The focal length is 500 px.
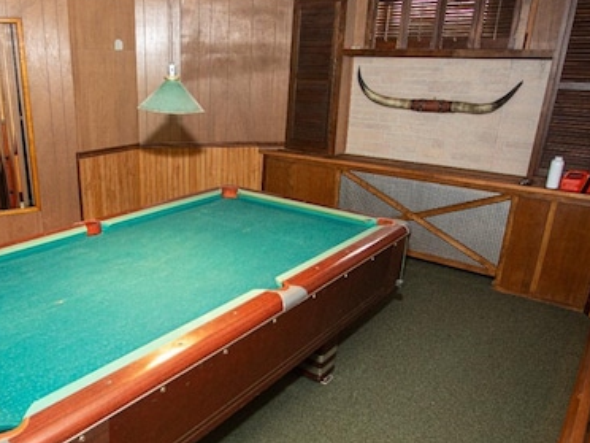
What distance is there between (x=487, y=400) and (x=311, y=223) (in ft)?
4.54

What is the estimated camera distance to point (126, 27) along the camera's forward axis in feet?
15.1

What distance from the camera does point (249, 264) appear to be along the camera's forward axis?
8.28 ft

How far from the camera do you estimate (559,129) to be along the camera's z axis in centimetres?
406

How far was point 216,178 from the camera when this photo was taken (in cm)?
528

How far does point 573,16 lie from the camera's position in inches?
152

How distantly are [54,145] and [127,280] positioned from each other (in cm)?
257

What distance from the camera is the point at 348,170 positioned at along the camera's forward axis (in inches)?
189

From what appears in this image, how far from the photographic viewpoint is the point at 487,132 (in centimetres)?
450

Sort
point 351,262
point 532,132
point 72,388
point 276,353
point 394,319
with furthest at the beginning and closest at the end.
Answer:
point 532,132
point 394,319
point 351,262
point 276,353
point 72,388

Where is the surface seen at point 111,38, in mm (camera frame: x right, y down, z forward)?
(-1682, -1667, 4475)

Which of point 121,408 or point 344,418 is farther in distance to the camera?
point 344,418

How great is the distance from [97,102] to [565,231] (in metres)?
3.93

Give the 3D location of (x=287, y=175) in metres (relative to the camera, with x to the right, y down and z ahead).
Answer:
(-0.10, -0.46, 5.15)

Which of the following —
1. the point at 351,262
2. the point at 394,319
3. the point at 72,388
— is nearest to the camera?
the point at 72,388

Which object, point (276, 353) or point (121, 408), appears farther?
point (276, 353)

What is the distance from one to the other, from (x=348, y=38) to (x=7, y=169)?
3.22m

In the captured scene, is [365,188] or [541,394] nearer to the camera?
[541,394]

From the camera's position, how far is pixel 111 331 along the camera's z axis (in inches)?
69.8

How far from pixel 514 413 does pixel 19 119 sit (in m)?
4.10

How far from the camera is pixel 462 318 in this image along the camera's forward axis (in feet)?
12.2

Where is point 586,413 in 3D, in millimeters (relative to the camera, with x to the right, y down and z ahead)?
(1100, 747, 2106)

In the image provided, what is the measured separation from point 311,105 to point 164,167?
1.61 meters
